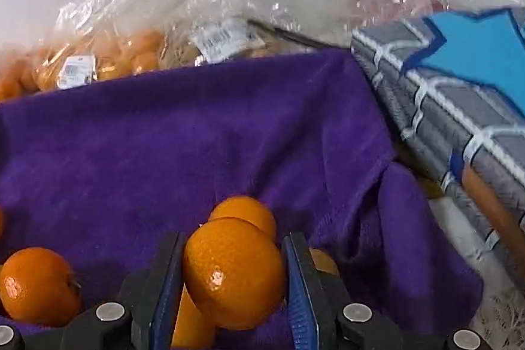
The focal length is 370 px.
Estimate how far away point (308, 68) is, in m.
0.25
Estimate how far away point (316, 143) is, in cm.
22.0
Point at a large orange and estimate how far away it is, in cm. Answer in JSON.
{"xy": [234, 274], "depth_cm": 10.3}
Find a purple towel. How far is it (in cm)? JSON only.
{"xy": [92, 172], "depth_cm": 25.2}
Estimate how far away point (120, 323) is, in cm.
7.3
